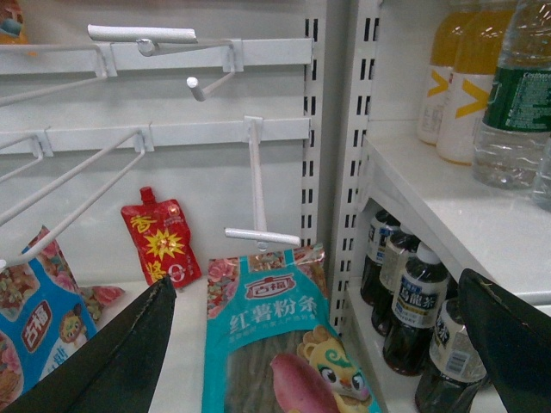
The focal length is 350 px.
To be level with the teal noodle packet, the gripper must still advance 21 centimeters.
Aiming the tool tip at the teal noodle packet without moving forward requires 2 centimeters to the left and 28 centimeters down.
